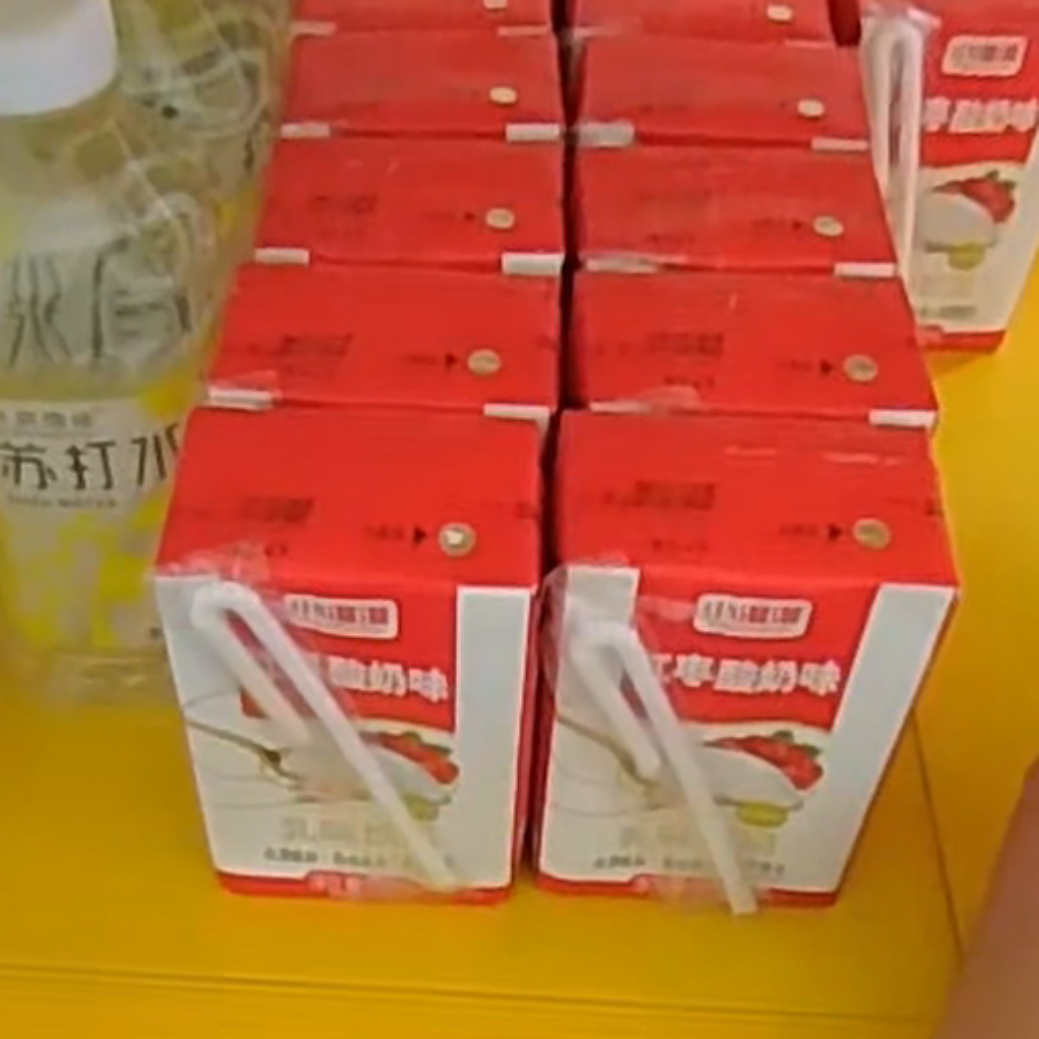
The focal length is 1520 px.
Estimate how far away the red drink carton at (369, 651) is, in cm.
29.7
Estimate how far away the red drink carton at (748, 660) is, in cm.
29.4
